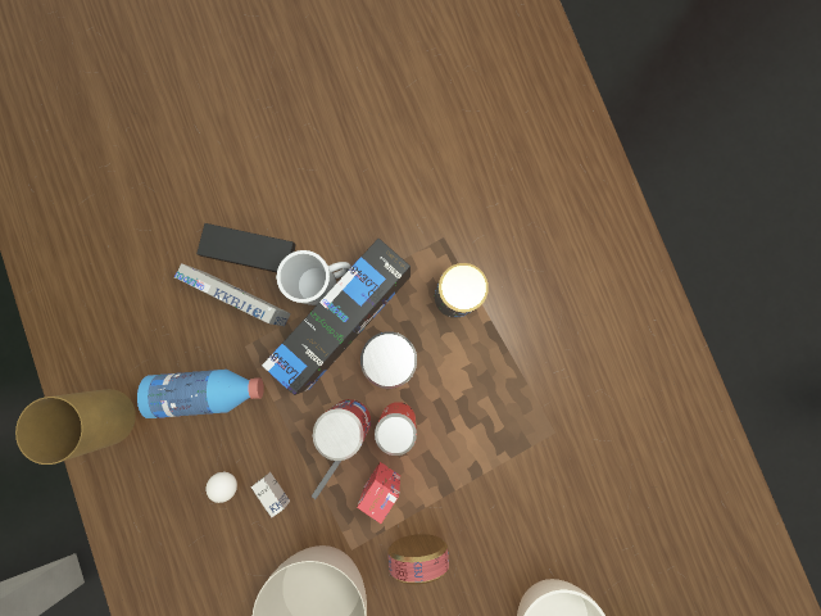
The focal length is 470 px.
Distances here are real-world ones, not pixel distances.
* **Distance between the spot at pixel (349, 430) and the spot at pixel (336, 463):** 11 centimetres
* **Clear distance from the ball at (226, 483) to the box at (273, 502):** 3 centimetres
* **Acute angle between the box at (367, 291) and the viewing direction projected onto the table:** 42°
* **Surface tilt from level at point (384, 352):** 0°
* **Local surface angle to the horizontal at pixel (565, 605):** 0°
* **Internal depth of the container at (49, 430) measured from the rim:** 11 centimetres
